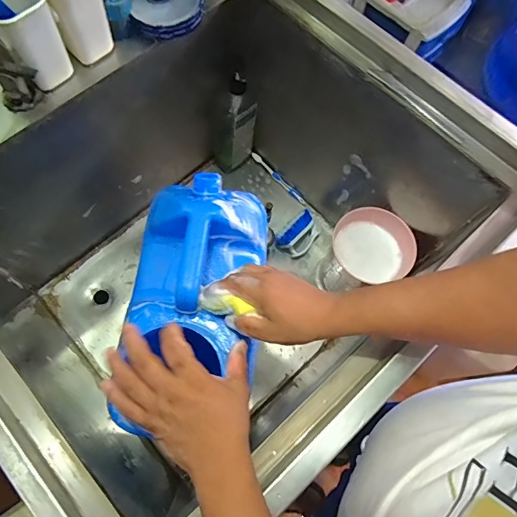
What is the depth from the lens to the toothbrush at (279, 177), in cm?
93.4
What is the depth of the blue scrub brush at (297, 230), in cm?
87.0
